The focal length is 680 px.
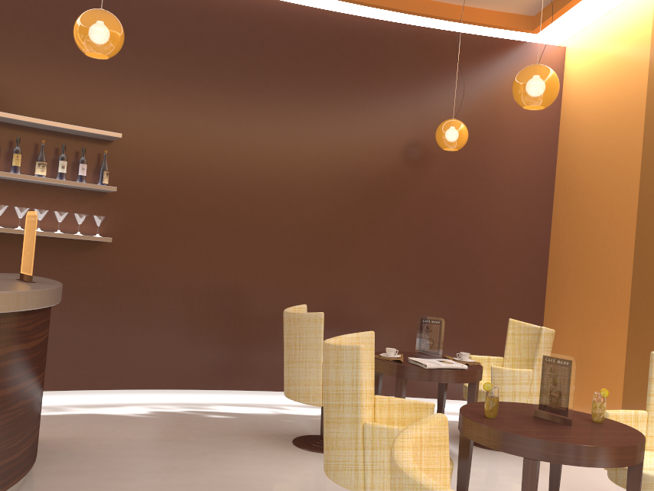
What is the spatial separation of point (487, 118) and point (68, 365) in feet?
15.1

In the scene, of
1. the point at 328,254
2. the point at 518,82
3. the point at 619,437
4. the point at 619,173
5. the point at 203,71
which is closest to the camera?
the point at 619,437

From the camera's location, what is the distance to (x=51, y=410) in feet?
17.6

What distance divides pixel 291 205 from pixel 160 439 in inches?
101

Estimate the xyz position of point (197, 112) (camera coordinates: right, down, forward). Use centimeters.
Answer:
(-117, -120, 615)

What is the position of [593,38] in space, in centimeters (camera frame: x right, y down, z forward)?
(253, -196, 646)

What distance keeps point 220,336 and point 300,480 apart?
2282 mm

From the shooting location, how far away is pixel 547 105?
443cm

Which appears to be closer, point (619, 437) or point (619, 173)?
point (619, 437)

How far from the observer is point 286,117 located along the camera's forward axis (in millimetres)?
6453

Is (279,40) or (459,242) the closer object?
(279,40)

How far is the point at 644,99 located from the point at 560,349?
2441 millimetres

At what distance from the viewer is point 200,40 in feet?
20.2

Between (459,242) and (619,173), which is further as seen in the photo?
(459,242)

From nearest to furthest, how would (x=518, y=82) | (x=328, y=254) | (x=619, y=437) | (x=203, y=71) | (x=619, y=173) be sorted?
(x=619, y=437), (x=518, y=82), (x=619, y=173), (x=203, y=71), (x=328, y=254)

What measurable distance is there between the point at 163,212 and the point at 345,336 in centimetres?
302

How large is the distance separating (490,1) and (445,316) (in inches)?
122

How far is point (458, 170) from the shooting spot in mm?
6855

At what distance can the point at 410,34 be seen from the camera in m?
6.77

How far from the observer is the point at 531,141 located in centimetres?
697

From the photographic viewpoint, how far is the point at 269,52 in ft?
21.0

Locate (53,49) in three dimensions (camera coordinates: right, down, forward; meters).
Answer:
(-2.23, -1.60, 5.53)

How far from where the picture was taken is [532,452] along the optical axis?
118 inches
